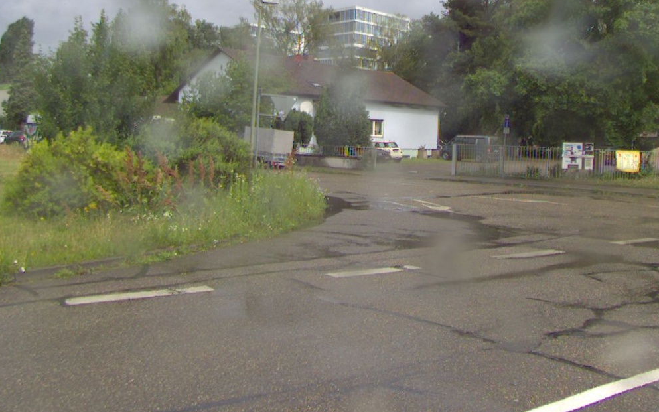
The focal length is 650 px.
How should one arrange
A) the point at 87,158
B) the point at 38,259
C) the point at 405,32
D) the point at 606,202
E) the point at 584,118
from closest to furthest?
1. the point at 38,259
2. the point at 87,158
3. the point at 606,202
4. the point at 584,118
5. the point at 405,32

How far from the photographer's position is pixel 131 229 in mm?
8911

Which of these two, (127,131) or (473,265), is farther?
(127,131)

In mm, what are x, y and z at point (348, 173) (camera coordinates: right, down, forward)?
(774, -1313, 27299)

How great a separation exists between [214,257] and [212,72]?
40203mm

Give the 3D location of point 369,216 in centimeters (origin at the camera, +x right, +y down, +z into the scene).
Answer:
(83, 20, 1400)

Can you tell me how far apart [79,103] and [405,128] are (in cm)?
4488

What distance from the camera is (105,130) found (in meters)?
12.8

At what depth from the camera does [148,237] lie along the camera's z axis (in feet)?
29.0

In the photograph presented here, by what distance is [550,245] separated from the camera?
419 inches

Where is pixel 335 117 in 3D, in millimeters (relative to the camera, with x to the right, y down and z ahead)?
(274, -4453, 34056)

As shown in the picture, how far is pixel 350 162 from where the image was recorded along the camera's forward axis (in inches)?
1342

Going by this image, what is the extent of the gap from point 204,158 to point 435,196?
778cm

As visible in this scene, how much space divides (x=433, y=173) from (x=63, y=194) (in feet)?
65.8

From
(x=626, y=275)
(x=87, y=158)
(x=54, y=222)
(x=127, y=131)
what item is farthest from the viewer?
(x=127, y=131)

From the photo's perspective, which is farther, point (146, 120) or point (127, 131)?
point (146, 120)

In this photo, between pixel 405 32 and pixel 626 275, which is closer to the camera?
pixel 626 275

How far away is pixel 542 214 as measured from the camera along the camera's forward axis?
601 inches

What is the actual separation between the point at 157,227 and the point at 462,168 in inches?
873

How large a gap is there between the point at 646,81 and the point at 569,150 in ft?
13.8

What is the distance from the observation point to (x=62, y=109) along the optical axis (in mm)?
12974

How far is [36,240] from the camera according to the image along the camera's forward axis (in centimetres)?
785

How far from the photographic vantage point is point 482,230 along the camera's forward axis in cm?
2868
